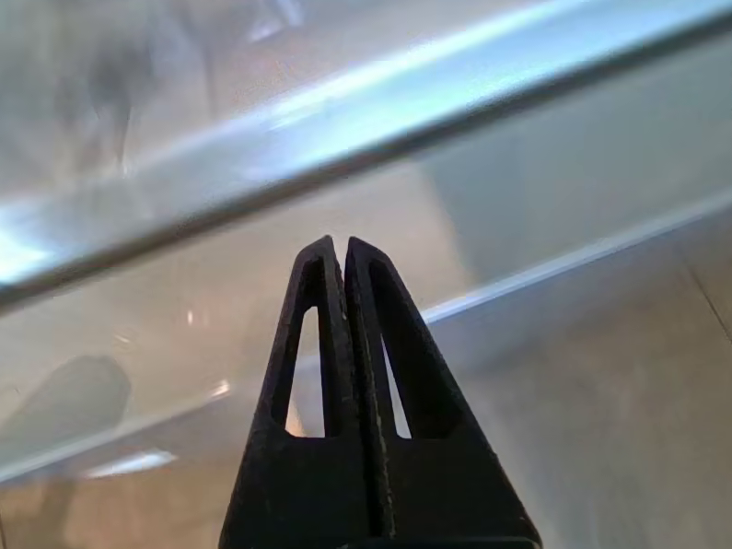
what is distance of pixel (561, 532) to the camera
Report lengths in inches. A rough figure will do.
Maybe 36 in.

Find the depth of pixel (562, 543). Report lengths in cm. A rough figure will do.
Approximately 91 cm.

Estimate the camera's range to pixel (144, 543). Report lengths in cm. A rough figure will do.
Approximately 90 cm.

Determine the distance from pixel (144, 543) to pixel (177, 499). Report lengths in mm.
Looks like 83 mm.

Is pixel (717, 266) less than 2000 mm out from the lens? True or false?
True.

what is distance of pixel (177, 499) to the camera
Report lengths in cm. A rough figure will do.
Estimated at 92 cm.

